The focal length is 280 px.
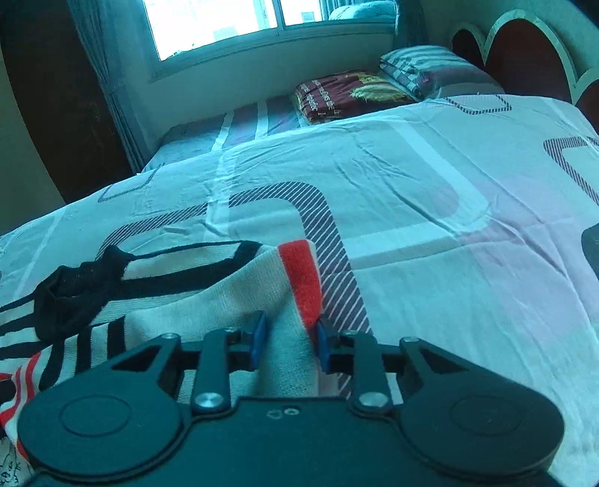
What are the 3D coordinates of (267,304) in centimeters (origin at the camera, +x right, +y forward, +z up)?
(-1.5, 15.7, -2.8)

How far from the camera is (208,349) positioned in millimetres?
84

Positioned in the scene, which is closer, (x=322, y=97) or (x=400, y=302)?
(x=400, y=302)

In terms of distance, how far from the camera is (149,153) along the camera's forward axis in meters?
1.563

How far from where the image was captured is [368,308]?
163 mm

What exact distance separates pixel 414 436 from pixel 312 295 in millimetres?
112

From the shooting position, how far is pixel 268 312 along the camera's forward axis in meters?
0.153

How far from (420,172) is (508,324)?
0.170 m

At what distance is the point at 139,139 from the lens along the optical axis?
149.1 cm

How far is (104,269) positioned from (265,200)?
172mm

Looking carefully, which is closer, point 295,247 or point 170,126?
point 295,247

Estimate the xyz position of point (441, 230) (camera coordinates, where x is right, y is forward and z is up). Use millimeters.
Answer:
(113, 192, 19)

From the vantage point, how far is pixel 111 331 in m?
0.171

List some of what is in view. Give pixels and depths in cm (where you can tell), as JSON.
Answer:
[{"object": "patterned bedsheet", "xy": [431, 240], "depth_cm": 18.9}, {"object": "striped pillow", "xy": [431, 67], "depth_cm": 94.7}, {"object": "sweater", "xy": [231, 303], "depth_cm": 16.5}, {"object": "folded dark red blanket", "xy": [344, 94], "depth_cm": 103.4}, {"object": "red headboard", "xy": [525, 55]}]

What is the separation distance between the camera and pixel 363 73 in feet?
3.941

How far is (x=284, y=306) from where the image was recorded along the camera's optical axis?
0.501 feet

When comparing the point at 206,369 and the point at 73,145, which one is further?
the point at 73,145

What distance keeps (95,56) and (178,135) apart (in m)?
0.841
